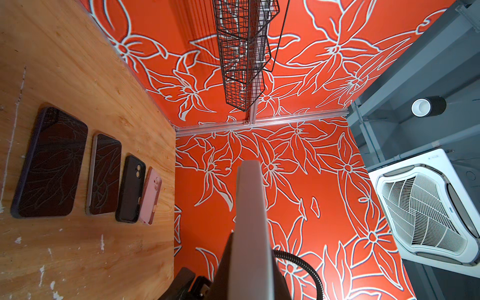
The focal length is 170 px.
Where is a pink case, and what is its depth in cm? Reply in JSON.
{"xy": [154, 180], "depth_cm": 54.6}
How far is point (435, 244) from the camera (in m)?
1.546
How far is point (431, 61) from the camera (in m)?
1.739
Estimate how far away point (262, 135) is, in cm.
90.7
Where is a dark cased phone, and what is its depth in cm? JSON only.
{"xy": [104, 179], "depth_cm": 33.6}
